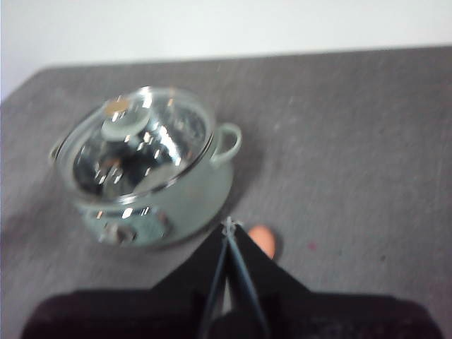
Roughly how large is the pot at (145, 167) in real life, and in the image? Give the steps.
True span ≈ 23.1 cm
Edge pixels: (77, 207), (227, 123)
Span in the image = √((227 - 77)² + (207 - 123)²) = 172 px
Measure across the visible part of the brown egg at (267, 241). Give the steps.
True span ≈ 4.2 cm
Edge pixels: (254, 227), (275, 249)
Span in the image = √((275 - 254)² + (249 - 227)²) = 30 px
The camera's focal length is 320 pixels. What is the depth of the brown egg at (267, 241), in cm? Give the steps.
Depth = focal length × true span / span in the image = 320 × 4.2 / 30 = 44.8 cm
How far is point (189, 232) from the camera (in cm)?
45.5
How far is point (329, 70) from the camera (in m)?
0.702
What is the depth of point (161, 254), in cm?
48.3
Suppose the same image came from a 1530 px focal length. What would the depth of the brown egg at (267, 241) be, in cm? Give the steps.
Depth = focal length × true span / span in the image = 1530 × 4.2 / 30 = 214.2 cm
